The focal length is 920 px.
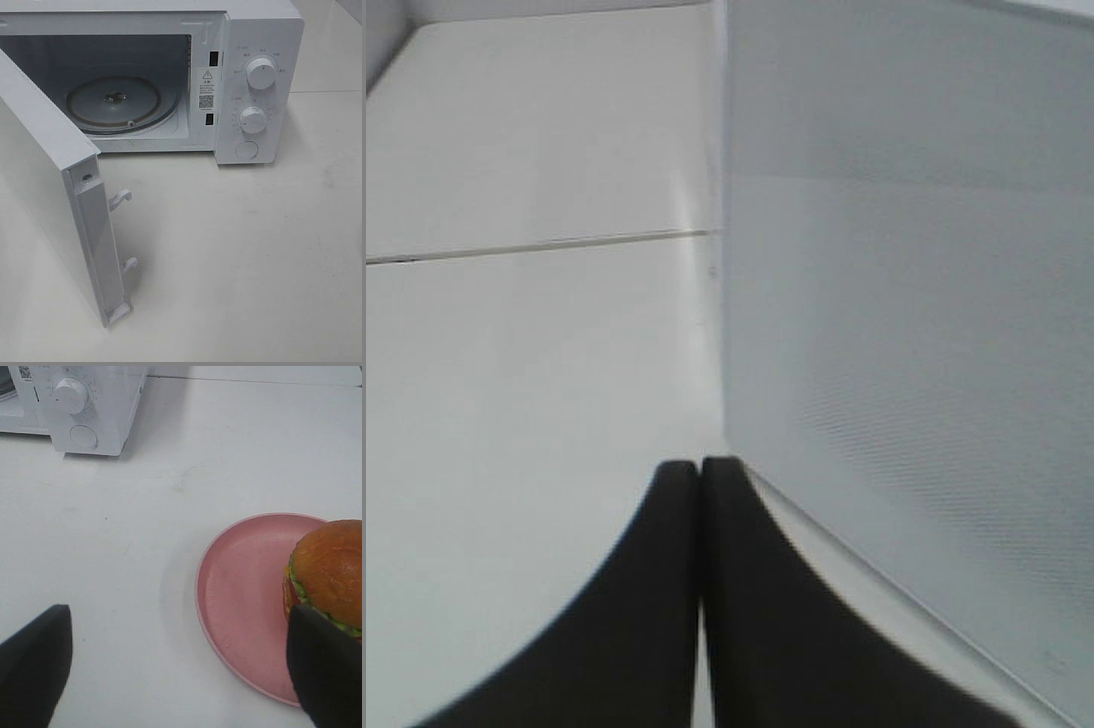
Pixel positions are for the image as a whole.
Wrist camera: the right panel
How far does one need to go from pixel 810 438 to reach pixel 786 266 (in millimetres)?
76

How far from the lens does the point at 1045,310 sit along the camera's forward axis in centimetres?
24.0

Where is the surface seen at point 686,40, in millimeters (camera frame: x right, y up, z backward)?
(-43, 322, -919)

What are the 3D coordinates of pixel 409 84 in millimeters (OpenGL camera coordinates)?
(-300, 262, -860)

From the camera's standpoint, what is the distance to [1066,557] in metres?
0.272

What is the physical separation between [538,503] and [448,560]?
0.046m

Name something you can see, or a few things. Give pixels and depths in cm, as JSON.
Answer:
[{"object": "microwave door", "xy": [966, 366], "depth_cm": 27.3}]

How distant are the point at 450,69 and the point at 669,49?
8.35 inches

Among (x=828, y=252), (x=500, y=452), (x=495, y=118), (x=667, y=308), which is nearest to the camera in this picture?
(x=828, y=252)

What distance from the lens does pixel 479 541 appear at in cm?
40.2

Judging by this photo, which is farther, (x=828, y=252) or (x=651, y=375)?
(x=651, y=375)

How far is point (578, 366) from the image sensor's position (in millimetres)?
507

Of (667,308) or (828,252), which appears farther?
(667,308)

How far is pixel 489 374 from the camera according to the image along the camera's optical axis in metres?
0.503

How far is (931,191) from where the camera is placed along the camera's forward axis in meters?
0.254

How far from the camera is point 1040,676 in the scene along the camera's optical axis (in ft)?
1.037

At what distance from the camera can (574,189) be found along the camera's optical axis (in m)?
0.686

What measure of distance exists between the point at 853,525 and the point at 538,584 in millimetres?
131
